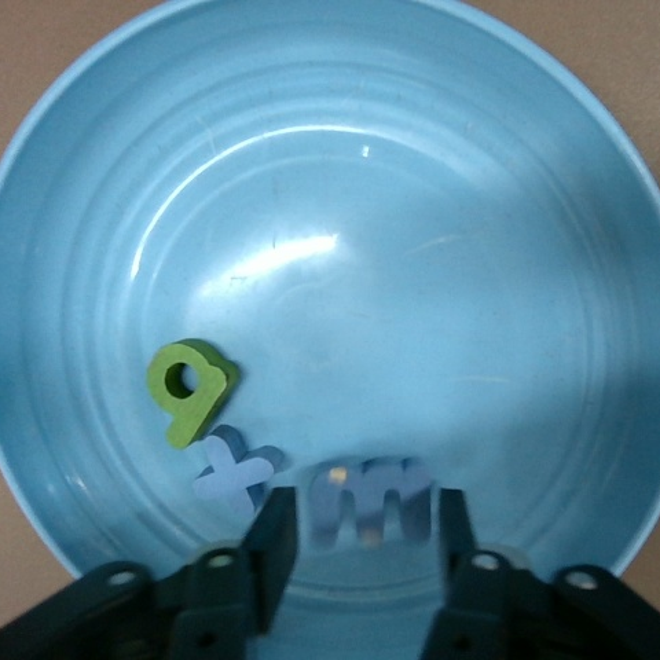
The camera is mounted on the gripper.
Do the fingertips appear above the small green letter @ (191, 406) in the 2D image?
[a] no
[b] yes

a

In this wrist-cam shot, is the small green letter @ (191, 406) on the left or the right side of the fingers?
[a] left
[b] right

a

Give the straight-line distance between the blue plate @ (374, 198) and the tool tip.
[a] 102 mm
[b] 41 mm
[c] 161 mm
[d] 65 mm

a

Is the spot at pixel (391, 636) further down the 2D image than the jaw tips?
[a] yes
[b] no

a

